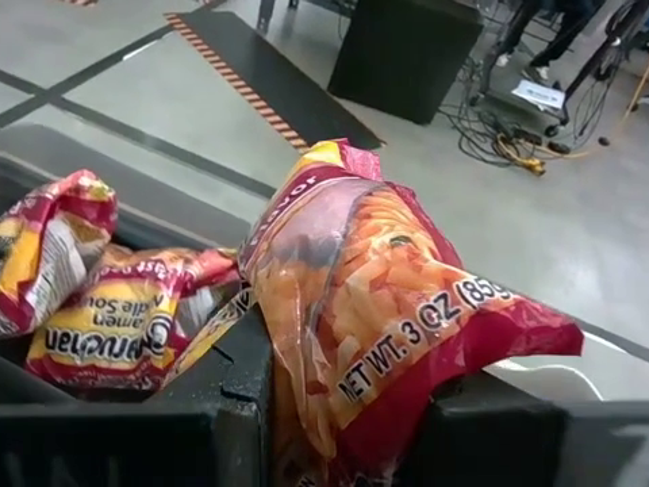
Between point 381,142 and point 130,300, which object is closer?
point 130,300

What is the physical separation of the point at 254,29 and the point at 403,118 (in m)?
1.13

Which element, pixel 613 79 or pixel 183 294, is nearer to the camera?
pixel 183 294

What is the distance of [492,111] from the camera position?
9.124 ft

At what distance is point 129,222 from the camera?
275 mm

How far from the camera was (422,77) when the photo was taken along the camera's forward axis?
7.431 feet

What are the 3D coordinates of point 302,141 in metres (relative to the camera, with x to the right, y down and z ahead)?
(-0.108, -0.469, 2.030)

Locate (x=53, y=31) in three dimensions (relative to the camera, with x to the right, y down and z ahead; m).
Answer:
(-1.365, -1.068, 2.078)

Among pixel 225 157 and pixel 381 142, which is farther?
pixel 381 142

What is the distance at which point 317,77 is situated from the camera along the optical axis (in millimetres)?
2496

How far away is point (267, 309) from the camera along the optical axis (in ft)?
0.27

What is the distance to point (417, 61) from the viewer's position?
7.268 feet

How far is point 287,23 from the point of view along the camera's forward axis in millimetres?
2896

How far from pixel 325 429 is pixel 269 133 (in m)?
2.03

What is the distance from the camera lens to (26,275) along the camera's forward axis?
0.21 metres

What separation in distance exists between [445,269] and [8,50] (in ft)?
8.14

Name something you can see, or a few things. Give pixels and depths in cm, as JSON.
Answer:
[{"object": "red-pink packet", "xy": [391, 311], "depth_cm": 6.9}]

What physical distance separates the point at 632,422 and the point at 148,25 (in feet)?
9.37
